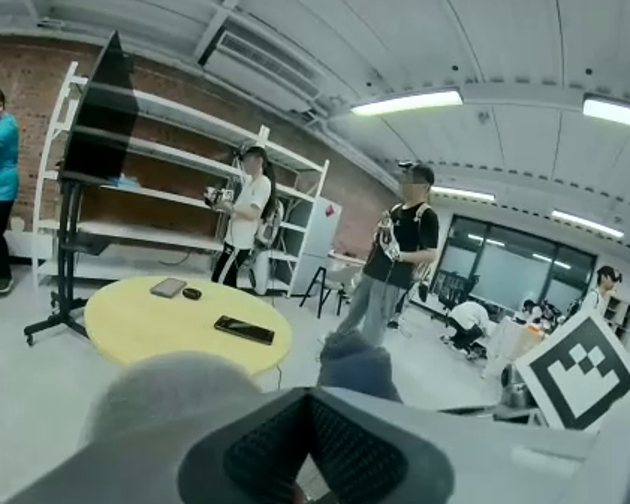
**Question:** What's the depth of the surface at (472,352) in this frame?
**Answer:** About 2592 mm from the camera.

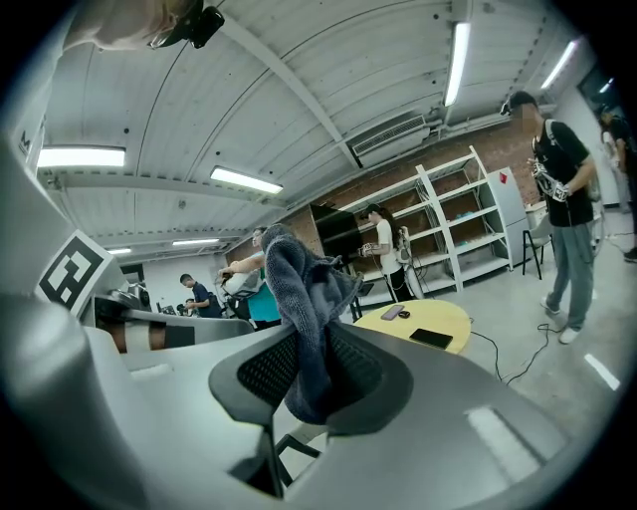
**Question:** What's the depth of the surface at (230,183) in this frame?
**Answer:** About 2167 mm from the camera.

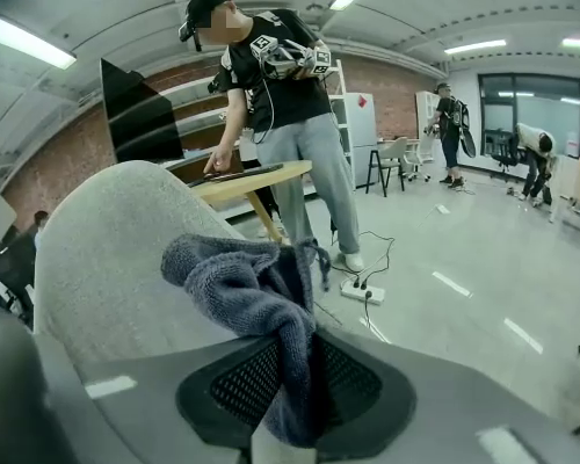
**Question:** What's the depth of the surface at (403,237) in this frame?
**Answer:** About 1197 mm from the camera.

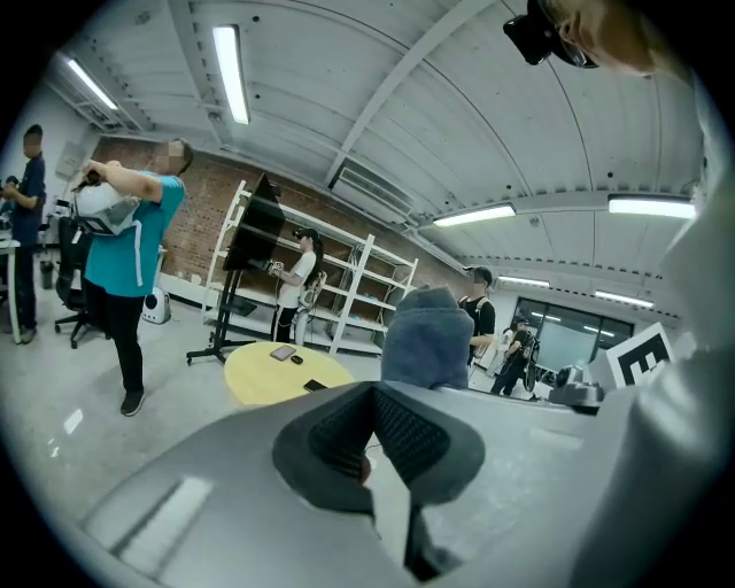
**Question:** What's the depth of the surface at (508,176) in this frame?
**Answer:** About 1275 mm from the camera.

